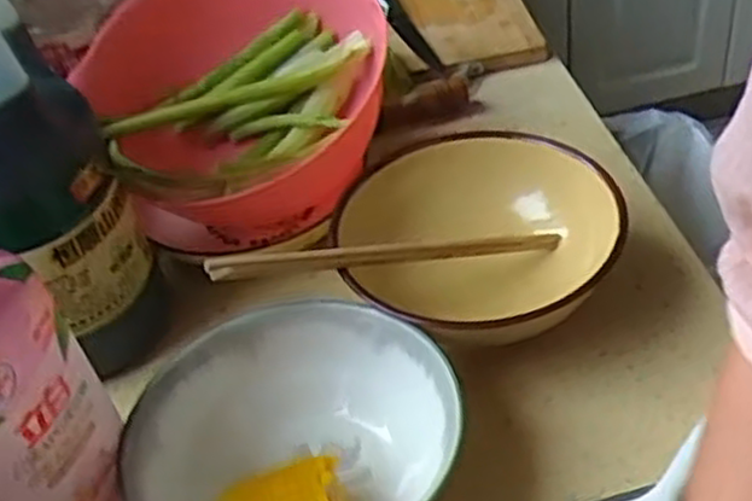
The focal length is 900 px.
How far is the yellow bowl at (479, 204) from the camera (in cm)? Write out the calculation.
Edges: (330, 237), (626, 237)
Physical span ≈ 19.0 cm
Apparent span = 626 - 330 = 296 px
Distance from the camera = focal length · physical span / apparent span = 900 · 19.0 / 296 = 57.8 cm
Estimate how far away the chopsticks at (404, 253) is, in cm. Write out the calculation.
Edges: (205, 271), (562, 238)
Physical span ≈ 21.8 cm
Apparent span = √((562 - 205)² + (271 - 238)²) = 359 px
Distance from the camera = focal length · physical span / apparent span = 900 · 21.8 / 359 = 54.7 cm
